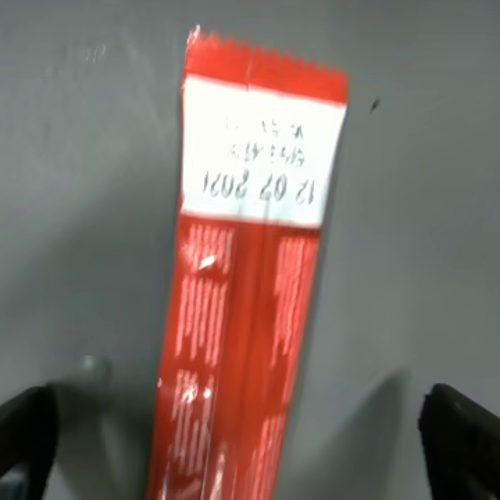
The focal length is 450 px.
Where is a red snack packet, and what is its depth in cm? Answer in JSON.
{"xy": [264, 102], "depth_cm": 9.3}
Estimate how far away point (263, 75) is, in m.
0.09
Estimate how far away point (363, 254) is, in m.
0.10
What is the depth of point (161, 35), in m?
0.09
